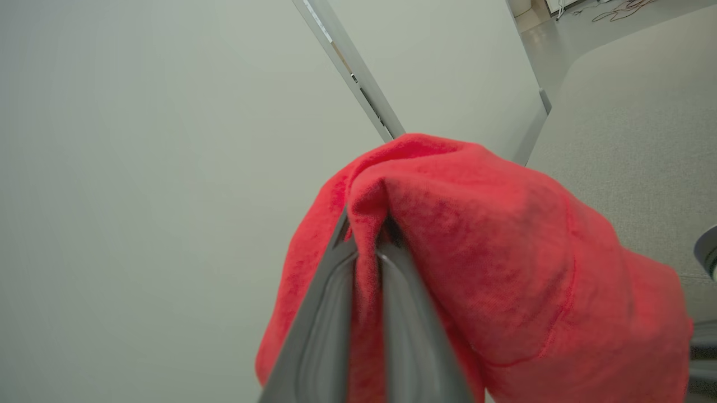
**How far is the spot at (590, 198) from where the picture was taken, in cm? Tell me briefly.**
Close to 48.9 cm.

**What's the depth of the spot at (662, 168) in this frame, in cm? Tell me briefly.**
That's 43.7 cm.

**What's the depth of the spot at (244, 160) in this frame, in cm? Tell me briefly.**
50.6 cm from the camera.

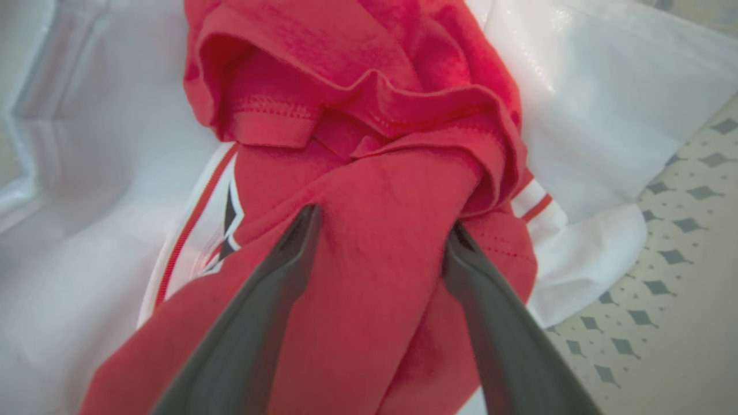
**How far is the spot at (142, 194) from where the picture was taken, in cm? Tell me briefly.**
Close to 11.5 cm.

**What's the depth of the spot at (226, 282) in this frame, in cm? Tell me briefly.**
That's 9.4 cm.

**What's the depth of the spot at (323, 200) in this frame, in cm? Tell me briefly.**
10.4 cm from the camera.

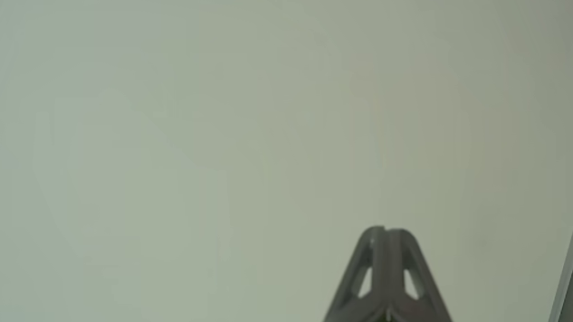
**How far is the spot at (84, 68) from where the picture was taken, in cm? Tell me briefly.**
Close to 64.9 cm.

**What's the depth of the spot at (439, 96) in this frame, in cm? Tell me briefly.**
That's 62.6 cm.

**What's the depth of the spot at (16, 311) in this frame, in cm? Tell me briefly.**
80.2 cm from the camera.

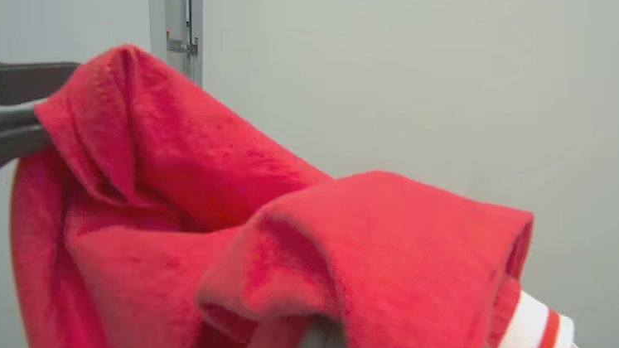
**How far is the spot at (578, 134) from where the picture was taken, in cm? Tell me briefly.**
Close to 47.3 cm.

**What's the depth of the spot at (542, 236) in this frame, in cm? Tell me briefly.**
That's 53.8 cm.

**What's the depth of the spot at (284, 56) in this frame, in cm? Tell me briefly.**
67.5 cm from the camera.

